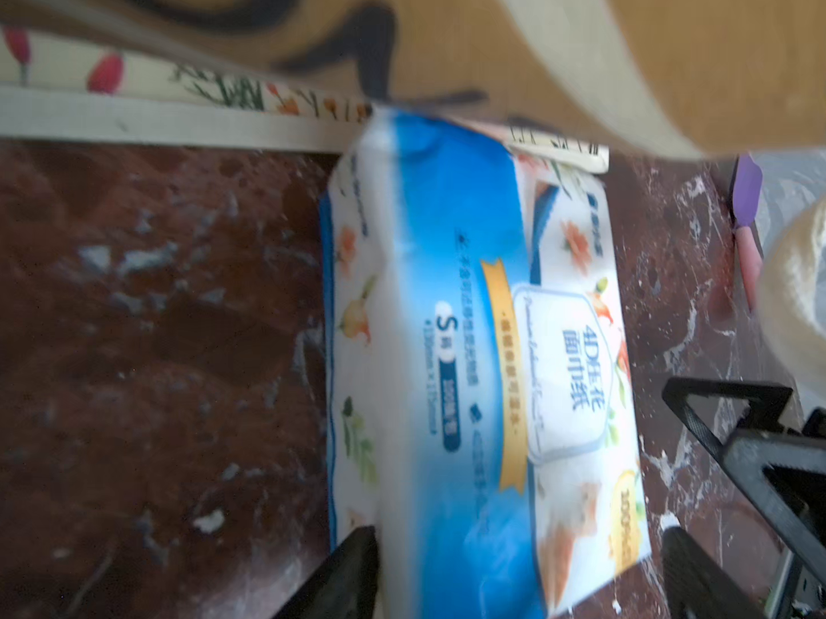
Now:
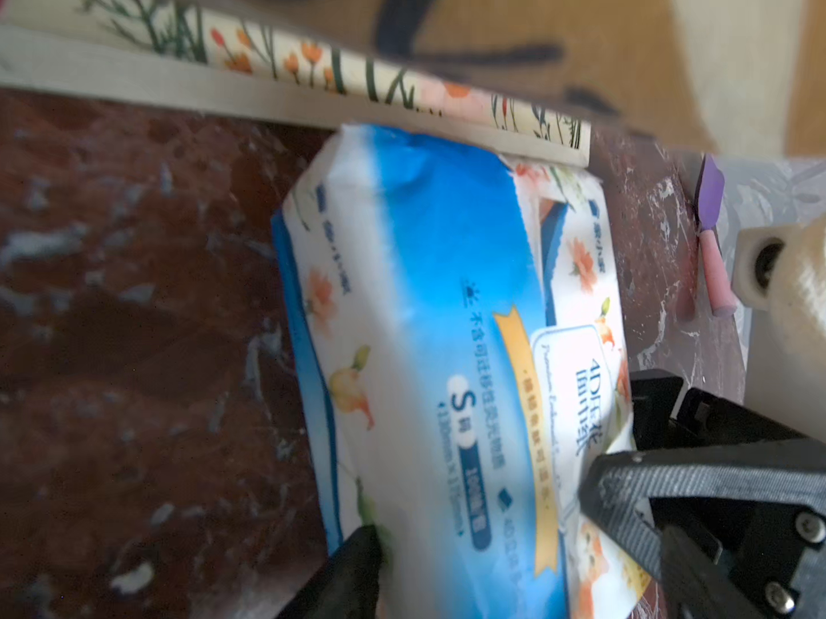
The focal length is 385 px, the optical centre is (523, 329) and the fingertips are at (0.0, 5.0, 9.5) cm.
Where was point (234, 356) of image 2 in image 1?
[285, 347]
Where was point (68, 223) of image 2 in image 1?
[164, 243]
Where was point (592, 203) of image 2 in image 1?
[591, 196]
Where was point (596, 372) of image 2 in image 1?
[592, 340]
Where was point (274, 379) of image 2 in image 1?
[316, 365]
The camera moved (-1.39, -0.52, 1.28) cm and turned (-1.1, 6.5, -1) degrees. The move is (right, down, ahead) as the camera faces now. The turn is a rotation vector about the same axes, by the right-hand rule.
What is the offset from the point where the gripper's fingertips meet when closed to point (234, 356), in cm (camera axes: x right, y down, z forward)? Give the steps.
Match in image 1: (285, 347)
Lens distortion: small
With the camera's turn undone = (285, 347) rotated by (1.1, -6.5, 1) degrees = (220, 336)
Shift in y = 336 - 356 = -20 px
Pixels from centre = 336 - 329 = 7 px
Depth = (focal length * move down - pixels from centre * move ahead) / shift = (385 * (-0.52) - 7 * 1.28) / (-20) = (-200.2 - 8.96) / (-20) = -209.16 / (-20) = 10.5 cm
Right of the camera = (x - centre x) * depth / focal length = (234 - 523) * 10.5 / 385 = -7.9 cm
Down from the camera = (y - centre y) * depth / focal length = (356 - 329) * 10.5 / 385 = 0.7 cm
Offset = (right, down, depth) - fingertips = (-7.9, 0.7, 10.5) - (0.0, 5.0, 9.5) = (-7.9, -4.3, 1.0) cm
Would closing now pinch that exact spot? no
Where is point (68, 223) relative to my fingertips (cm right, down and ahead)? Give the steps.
Match in image 1: (164, 243)
Lens distortion: small
With the camera's turn undone = (164, 243) rotated by (1.1, -6.5, 1) degrees = (72, 216)
Shift in y = 216 - 223 = -7 px, too small to triangulate
Estimated depth: about 8.5 cm
Right of the camera: about -10.1 cm
Down from the camera: about -2.2 cm
Offset = (right, down, depth) - fingertips = (-10.1, -2.2, 8.5) - (0.0, 5.0, 9.5) = (-10.1, -7.2, -1.0) cm
Would closing now pinch that exact spot? no
